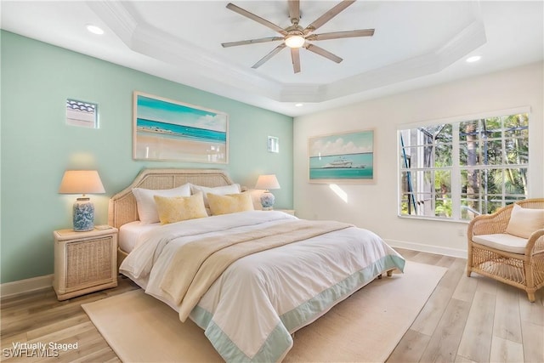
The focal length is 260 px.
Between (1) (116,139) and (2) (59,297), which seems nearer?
(2) (59,297)

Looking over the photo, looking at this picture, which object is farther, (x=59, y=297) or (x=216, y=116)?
(x=216, y=116)

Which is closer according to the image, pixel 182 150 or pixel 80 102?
pixel 80 102

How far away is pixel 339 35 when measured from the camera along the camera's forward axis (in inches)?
91.9

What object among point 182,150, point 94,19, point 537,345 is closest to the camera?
point 537,345

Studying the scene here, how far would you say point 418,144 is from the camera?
428 cm

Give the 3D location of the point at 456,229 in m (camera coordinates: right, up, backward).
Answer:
(2.71, -0.70, -3.77)

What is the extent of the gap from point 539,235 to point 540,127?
163cm

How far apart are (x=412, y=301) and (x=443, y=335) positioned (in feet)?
1.68

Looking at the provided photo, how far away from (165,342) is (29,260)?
1.96 m

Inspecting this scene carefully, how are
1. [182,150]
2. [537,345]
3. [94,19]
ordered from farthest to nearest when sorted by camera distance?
[182,150], [94,19], [537,345]

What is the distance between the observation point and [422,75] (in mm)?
3559

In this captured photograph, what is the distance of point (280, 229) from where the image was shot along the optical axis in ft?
8.66

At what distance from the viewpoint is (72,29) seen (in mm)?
2508

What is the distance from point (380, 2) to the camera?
242cm

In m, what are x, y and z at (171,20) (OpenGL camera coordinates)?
(-1.05, 1.68, -2.69)

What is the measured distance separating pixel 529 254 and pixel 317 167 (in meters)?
3.47

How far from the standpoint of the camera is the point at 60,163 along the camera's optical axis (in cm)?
281

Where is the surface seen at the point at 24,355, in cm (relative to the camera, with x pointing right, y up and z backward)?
(-162, -114, -169)

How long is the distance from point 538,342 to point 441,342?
0.66 metres

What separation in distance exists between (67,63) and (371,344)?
3.99m

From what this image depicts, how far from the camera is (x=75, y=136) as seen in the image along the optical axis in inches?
114

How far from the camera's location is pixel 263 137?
5145mm
